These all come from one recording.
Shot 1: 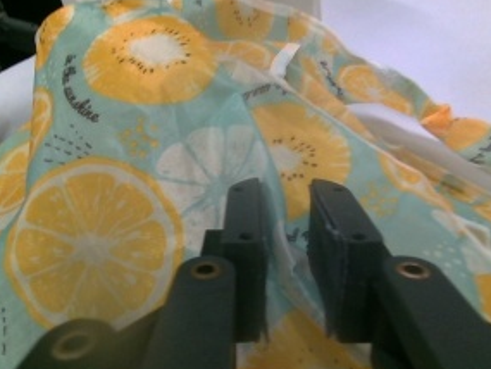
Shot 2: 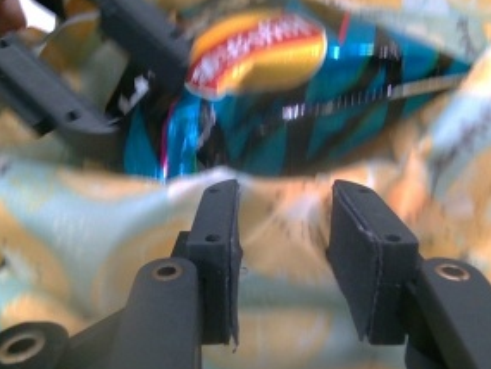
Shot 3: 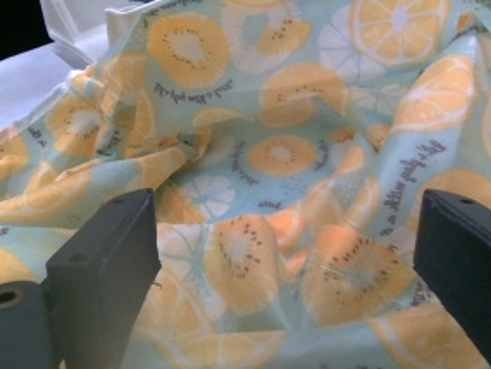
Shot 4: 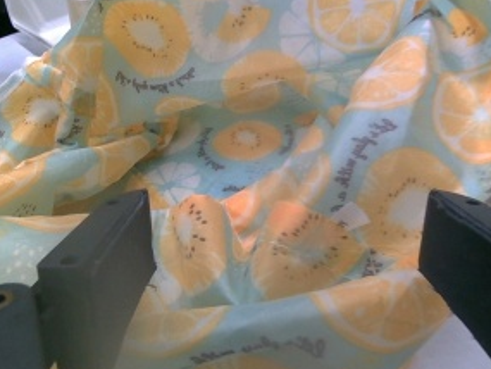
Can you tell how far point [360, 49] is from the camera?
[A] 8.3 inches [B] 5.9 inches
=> [A] 8.3 inches
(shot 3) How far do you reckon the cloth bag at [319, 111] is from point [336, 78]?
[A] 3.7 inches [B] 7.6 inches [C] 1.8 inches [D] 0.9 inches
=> [D] 0.9 inches
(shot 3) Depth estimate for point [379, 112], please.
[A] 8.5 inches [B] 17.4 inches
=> [A] 8.5 inches
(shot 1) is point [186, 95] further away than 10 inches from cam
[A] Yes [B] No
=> [B] No
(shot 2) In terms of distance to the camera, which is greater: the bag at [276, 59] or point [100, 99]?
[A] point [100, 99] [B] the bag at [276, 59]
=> [A] point [100, 99]
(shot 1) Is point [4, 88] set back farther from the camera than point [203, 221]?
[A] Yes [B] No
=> [A] Yes
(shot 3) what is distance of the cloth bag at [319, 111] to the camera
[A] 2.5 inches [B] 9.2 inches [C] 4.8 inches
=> [B] 9.2 inches
